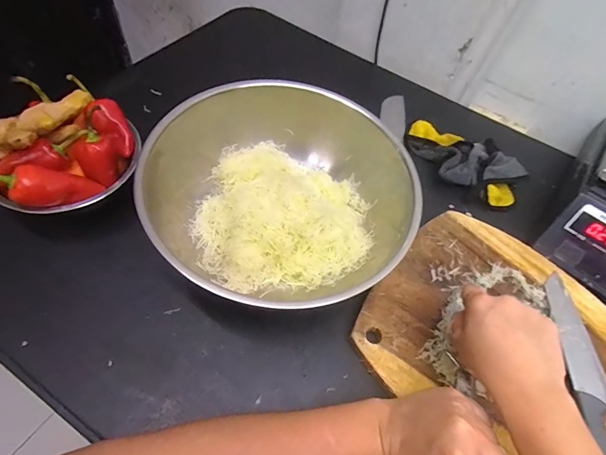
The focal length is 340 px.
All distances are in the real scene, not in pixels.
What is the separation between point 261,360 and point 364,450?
0.142m

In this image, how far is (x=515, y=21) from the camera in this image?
0.581 metres

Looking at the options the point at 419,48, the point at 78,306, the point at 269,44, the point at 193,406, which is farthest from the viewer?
the point at 269,44

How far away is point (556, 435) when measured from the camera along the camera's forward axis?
250 millimetres

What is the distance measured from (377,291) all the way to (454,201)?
230mm

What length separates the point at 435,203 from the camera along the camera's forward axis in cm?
54.0

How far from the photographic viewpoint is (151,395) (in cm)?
34.7

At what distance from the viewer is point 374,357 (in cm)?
37.6

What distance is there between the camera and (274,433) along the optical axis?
287mm

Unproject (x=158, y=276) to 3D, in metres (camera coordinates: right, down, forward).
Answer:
(-0.172, 0.058, 0.404)

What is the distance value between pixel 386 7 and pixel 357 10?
0.232ft

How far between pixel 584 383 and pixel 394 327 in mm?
211

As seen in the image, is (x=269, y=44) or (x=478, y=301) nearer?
(x=478, y=301)

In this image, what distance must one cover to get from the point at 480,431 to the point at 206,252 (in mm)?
332

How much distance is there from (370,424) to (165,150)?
361mm

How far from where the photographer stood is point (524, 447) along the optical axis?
25.8 centimetres

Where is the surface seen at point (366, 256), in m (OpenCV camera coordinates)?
(0.081, 0.038, 0.438)

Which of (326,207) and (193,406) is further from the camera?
(326,207)

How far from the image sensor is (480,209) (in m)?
0.545

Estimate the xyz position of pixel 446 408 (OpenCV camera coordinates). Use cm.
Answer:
(11.5, 14.4, 27.3)

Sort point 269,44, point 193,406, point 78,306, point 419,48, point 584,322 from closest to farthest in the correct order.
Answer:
point 193,406
point 78,306
point 584,322
point 419,48
point 269,44

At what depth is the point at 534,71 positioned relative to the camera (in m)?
0.623

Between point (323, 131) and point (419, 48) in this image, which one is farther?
point (419, 48)
